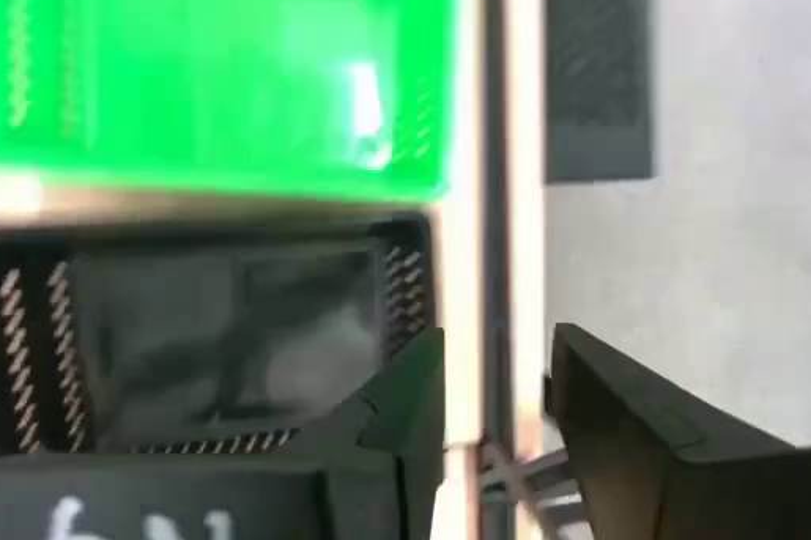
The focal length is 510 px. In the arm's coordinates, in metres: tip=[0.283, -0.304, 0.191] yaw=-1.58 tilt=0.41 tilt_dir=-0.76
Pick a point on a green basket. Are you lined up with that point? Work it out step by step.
Green basket: at (259, 84)
Spot straight below the gripper: (365, 272)
Gap right in the picture ≈ -0.057 m
Gap up in the picture ≈ 0.101 m
Picture right, in the arm's axes = (cos(yaw), sin(yaw)) = (cos(-1.58), sin(-1.58)) = (-0.009, -1.000)
Picture up, in the arm's axes = (-sin(yaw), cos(yaw)) = (1.000, -0.009)
Move = gap right × picture right + gap up × picture up = -0.057 × (-0.009, -1.000) + 0.101 × (1.000, -0.009) = (0.102, 0.056) m
Goal = tip + move = (0.283, -0.304) + (0.102, 0.056) = (0.385, -0.248) m
Length of the move = √(0.102² + 0.056²) = 0.116 m
Lined up (within 0.02 m)? 0.116 ≥ 0.02, so no
